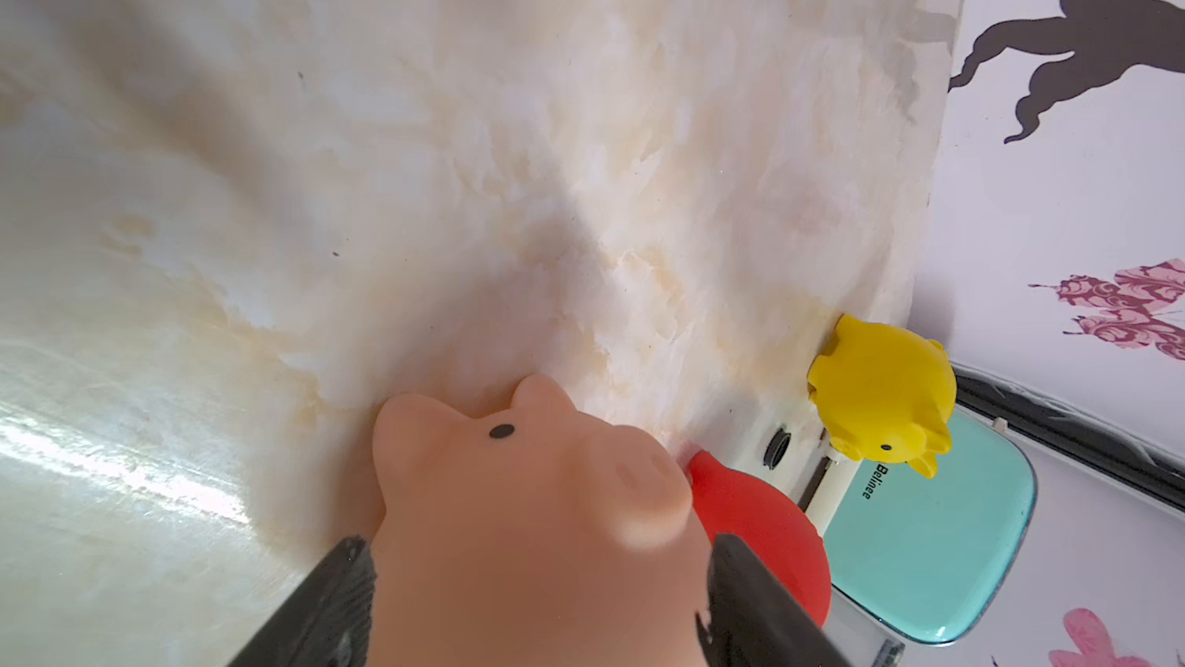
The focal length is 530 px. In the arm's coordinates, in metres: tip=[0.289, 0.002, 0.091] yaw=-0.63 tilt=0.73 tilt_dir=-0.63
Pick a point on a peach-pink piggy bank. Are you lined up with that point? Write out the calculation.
Peach-pink piggy bank: at (540, 550)
Where the gripper would land if lowered vertically: (343, 362)
Error right in the image: about 0.012 m
Error up in the image: about -0.018 m
Image right, in the arm's axes = (cos(yaw), sin(yaw)) = (cos(-0.63), sin(-0.63)) = (0.808, -0.589)
Image up, in the arm's axes = (-sin(yaw), cos(yaw)) = (0.589, 0.808)
Move = error right * image right + error up * image up = 0.012 * (0.808, -0.589) + (-0.018) * (0.589, 0.808) = (-0.001, -0.022) m
Target = tip + move = (0.289, 0.002) + (-0.001, -0.022) = (0.288, -0.020) m
Distance to move = sqrt((-0.001)^2 + (-0.022)^2) = 0.022 m
Lined up (within 0.02 m)? 0.022 >= 0.02, so no
